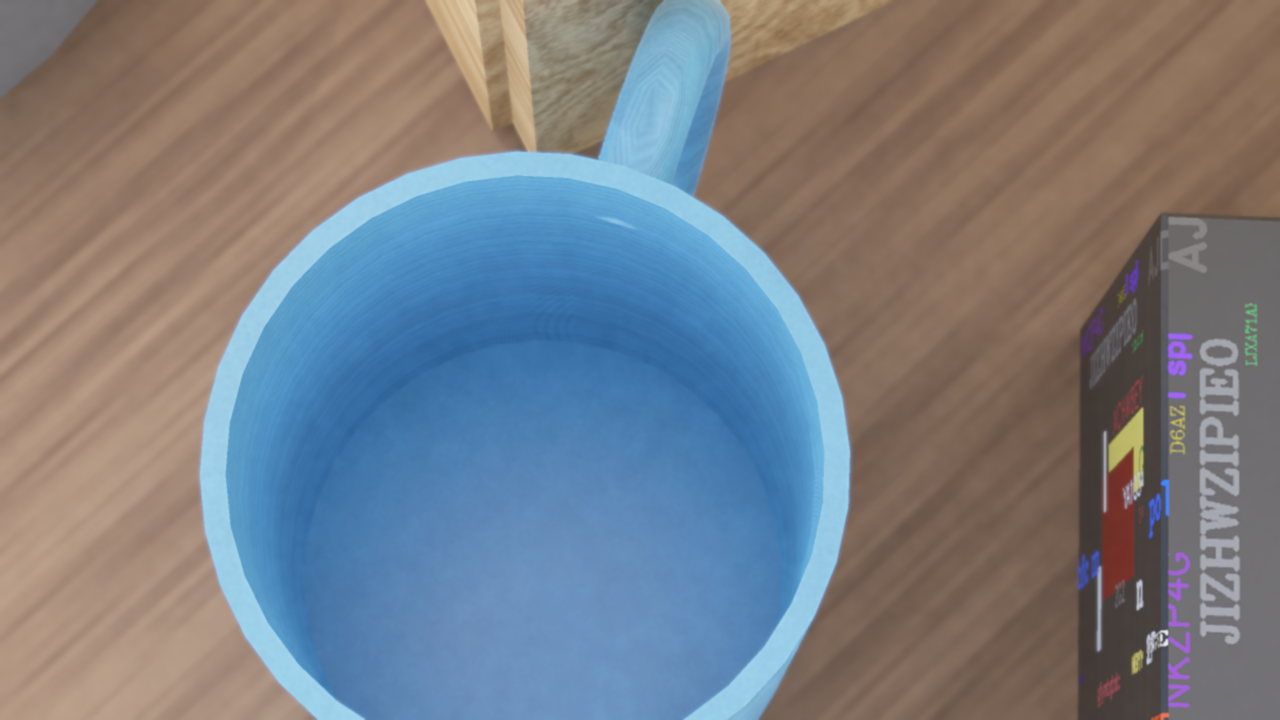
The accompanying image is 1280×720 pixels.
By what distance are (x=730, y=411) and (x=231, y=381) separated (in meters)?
0.100

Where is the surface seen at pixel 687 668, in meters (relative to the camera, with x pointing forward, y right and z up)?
(0.426, 0.007, -0.045)

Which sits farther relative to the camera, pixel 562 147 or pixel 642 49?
pixel 562 147

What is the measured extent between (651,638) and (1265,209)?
11.6cm

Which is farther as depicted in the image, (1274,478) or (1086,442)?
(1086,442)

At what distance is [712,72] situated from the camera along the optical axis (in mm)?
398

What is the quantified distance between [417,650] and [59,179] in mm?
92

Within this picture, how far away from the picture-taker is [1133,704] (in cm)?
38.2

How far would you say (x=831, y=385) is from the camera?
13.56 inches

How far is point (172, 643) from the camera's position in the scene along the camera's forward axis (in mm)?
431

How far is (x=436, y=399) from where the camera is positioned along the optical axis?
0.435 metres

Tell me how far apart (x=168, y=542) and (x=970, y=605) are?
12.0 centimetres

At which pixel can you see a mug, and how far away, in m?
[533,435], 0.434 m

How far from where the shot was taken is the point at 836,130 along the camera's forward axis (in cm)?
44.9

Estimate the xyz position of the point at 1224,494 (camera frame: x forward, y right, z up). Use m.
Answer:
(0.368, 0.074, -0.017)

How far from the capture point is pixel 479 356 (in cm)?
43.6

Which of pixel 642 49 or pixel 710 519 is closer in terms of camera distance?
pixel 642 49

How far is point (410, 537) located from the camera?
430mm
